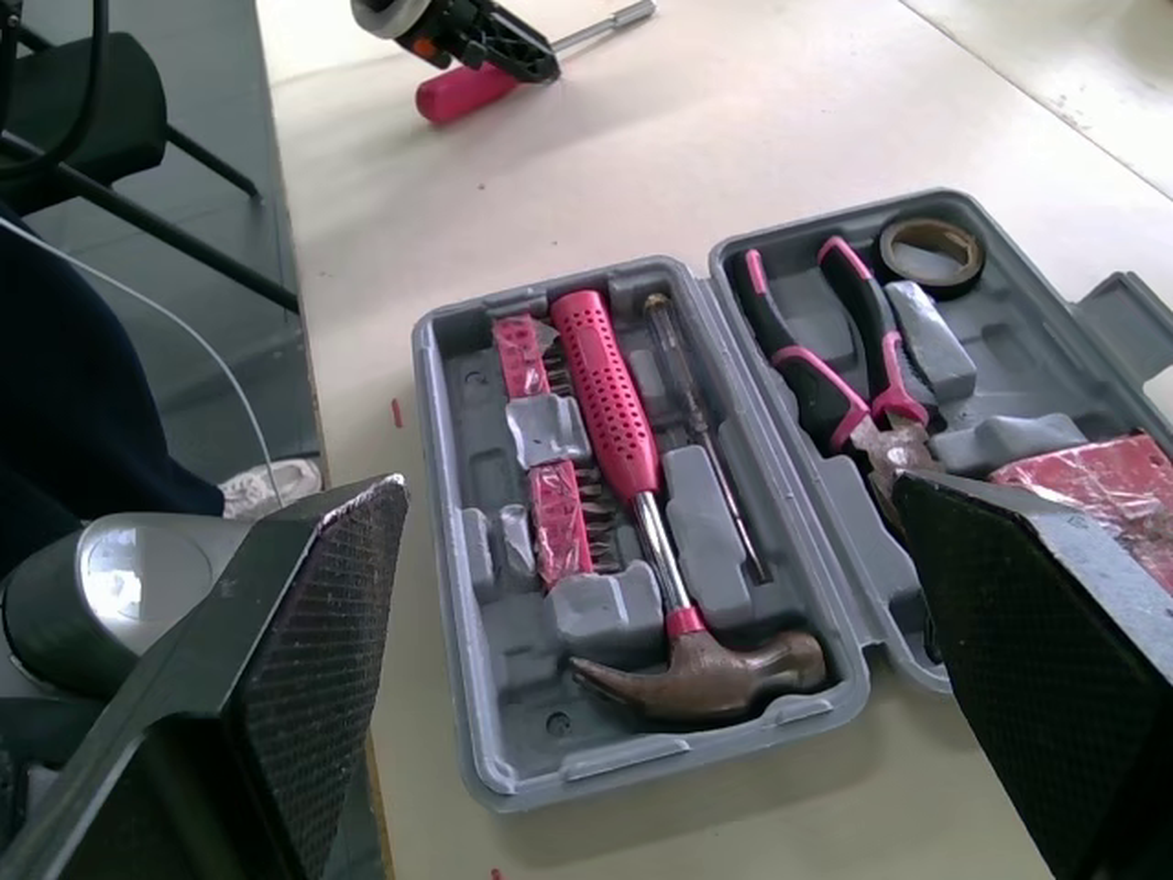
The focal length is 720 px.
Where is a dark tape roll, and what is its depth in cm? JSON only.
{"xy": [930, 279], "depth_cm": 29.7}
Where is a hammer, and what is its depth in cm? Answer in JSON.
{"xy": [613, 431], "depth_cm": 26.1}
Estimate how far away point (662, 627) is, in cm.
22.4
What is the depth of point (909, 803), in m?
0.202
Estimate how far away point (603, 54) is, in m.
0.442
